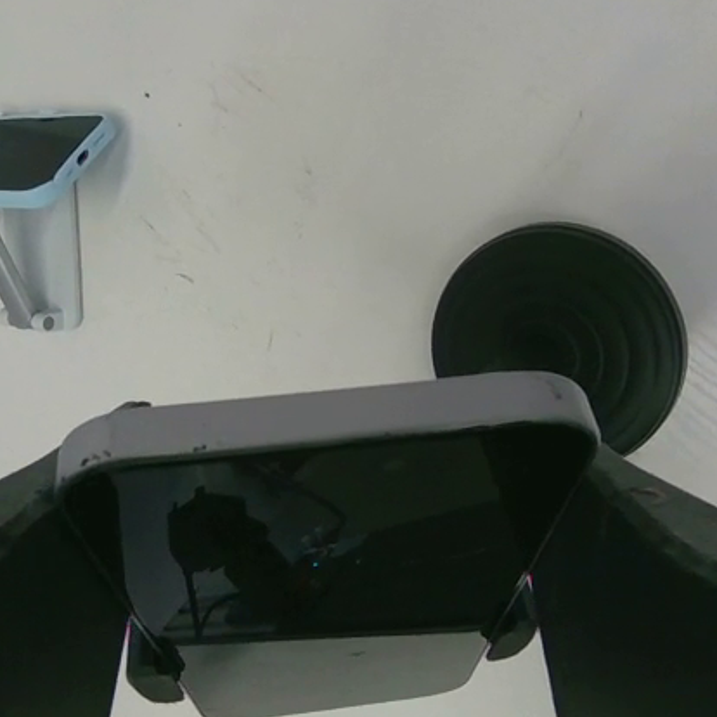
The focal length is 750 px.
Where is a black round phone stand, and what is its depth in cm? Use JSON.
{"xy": [558, 329], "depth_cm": 33.1}
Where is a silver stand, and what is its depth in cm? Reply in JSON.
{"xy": [28, 272], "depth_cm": 48.8}
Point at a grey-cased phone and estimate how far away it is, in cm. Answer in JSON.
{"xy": [326, 534], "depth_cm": 11.2}
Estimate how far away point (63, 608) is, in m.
0.10
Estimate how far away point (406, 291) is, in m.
0.37
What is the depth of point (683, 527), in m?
0.09
